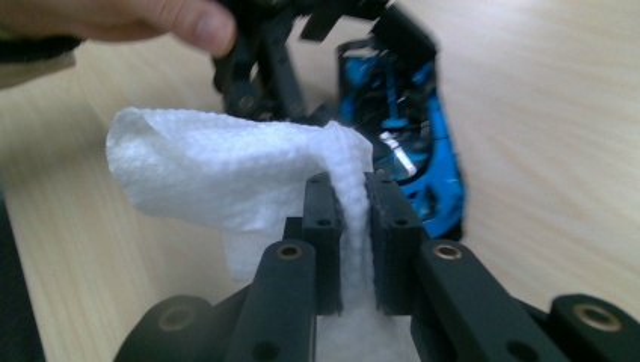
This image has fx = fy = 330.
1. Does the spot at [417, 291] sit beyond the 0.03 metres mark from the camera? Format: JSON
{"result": true}
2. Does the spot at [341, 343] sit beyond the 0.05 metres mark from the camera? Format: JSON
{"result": true}
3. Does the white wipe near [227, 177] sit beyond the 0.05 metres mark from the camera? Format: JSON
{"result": true}
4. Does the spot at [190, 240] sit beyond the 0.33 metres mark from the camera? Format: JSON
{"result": false}
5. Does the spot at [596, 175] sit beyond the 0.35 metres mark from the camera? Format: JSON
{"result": false}
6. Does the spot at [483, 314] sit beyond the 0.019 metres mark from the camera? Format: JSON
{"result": true}
